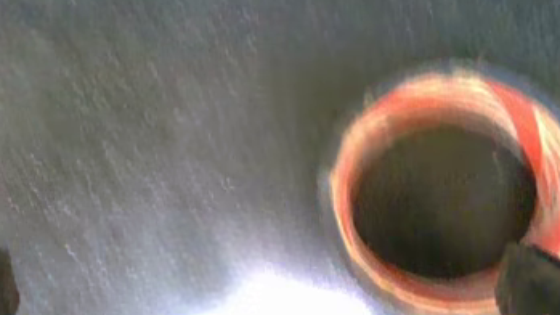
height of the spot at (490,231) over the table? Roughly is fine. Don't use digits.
Zero millimetres.
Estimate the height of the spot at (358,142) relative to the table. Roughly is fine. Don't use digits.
Twenty millimetres.
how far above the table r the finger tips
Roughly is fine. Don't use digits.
One hundred forty-two millimetres.
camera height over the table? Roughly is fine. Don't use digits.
Two hundred forty-two millimetres.
